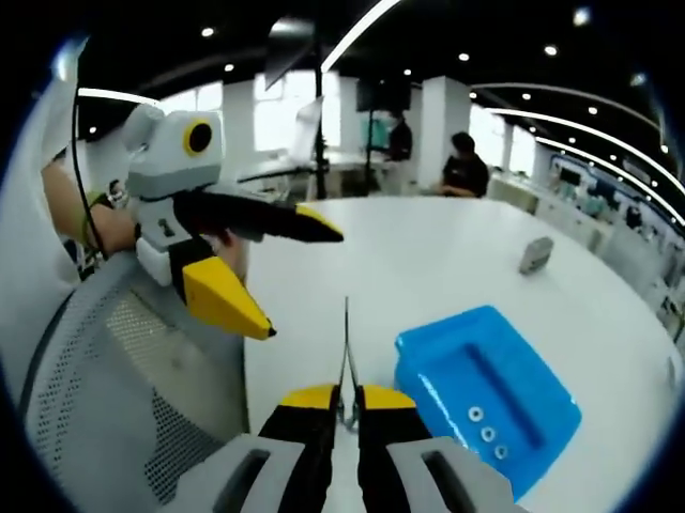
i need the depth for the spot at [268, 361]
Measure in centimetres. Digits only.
21.1

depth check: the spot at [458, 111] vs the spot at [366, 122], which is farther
spot at [458, 111]

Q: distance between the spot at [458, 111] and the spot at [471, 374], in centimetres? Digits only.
409.0

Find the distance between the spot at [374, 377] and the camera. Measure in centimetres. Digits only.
20.1

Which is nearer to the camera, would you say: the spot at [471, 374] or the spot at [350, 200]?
spot at [471, 374]

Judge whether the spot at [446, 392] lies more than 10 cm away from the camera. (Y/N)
Y

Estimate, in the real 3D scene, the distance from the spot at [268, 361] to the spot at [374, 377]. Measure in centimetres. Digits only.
10.8

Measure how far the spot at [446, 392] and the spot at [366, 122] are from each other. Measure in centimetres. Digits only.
198.7

